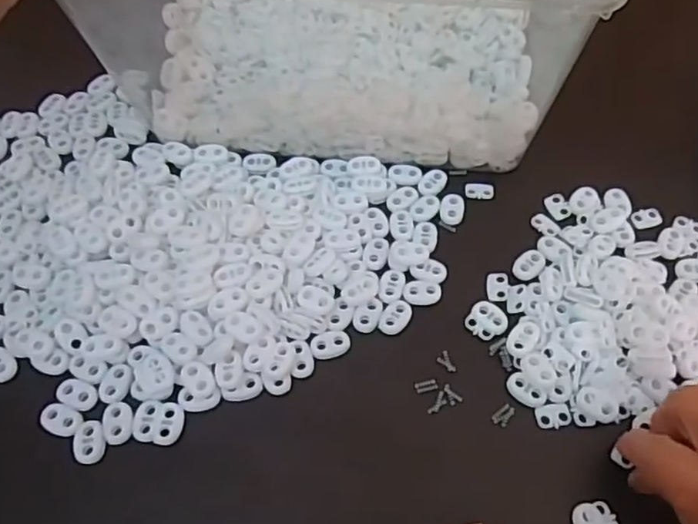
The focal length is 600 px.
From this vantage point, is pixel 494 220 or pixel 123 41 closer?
pixel 494 220

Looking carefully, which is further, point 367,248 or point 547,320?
point 367,248

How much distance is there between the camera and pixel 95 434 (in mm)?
322

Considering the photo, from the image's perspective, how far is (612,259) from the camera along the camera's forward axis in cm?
35.6

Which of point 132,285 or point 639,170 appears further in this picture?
point 639,170

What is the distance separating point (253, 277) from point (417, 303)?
0.319 feet

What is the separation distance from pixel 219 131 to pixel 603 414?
0.296 m

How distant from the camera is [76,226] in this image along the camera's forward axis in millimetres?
376

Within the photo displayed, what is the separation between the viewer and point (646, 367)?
0.319 meters

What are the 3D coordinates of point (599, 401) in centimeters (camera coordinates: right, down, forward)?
(13.4, 7.5, 31.4)

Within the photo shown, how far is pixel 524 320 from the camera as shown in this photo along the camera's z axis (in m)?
0.344

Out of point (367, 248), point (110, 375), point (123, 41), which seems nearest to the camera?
point (110, 375)

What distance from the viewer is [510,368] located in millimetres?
332

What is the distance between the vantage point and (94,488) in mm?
309

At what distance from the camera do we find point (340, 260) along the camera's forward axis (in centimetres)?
36.7

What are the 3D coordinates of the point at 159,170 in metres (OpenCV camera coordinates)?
(-0.124, -0.059, 0.406)

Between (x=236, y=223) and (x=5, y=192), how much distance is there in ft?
0.549

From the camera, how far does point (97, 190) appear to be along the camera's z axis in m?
0.390

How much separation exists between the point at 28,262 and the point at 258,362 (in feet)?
0.532

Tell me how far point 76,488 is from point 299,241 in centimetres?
17.8

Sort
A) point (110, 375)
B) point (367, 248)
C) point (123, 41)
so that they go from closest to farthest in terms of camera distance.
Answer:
point (110, 375) → point (367, 248) → point (123, 41)

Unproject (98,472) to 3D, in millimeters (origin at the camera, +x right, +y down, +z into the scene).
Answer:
(-130, 110, 315)
